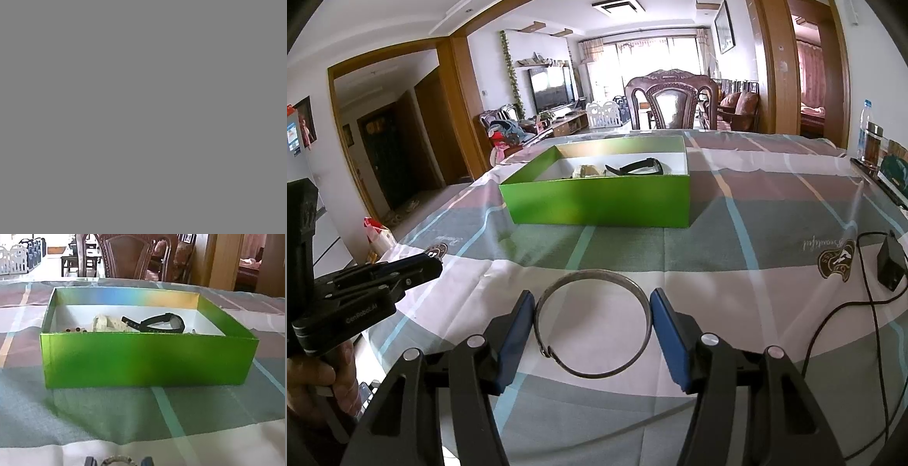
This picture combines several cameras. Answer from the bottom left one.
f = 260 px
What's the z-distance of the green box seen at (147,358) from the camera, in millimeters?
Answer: 303 mm.
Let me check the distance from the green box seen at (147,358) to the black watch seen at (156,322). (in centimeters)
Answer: approx 18.9 cm
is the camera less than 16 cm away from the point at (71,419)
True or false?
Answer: False.
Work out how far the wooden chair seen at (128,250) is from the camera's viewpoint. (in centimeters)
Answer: That's 111.6 cm.
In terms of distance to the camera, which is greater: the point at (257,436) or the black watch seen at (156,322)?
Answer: The black watch seen at (156,322) is the more distant one.
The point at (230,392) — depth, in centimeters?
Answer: The point at (230,392) sits about 34.2 cm away.
